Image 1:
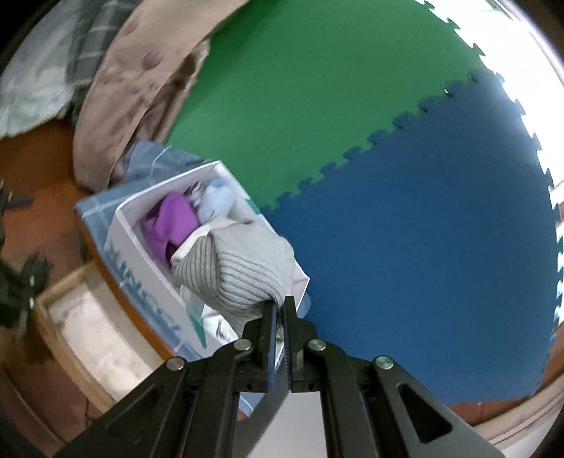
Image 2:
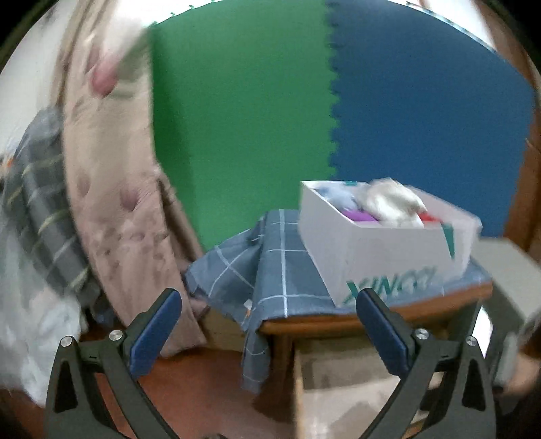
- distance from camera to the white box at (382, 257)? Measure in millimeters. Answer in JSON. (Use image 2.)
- {"value_mm": 210}
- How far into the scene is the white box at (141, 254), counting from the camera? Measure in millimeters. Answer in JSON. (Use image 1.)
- {"value_mm": 175}
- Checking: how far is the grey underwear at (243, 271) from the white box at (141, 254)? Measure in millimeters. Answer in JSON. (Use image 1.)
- {"value_mm": 129}
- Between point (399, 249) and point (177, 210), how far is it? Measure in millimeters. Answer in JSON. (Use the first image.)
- {"value_mm": 467}
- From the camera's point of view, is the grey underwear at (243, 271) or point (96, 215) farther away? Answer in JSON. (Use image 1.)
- {"value": "point (96, 215)"}
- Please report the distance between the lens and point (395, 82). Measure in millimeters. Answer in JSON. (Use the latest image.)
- {"value_mm": 419}
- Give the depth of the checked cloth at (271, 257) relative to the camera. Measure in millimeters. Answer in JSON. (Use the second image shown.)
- {"value_mm": 353}
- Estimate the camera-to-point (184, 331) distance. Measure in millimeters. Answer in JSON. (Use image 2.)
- {"value_mm": 559}
